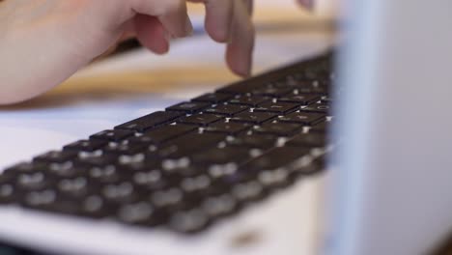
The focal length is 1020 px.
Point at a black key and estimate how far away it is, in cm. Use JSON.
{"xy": [275, 158], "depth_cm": 40.9}
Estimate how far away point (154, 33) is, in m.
0.580
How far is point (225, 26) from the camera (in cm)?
58.0
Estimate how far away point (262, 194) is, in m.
0.378
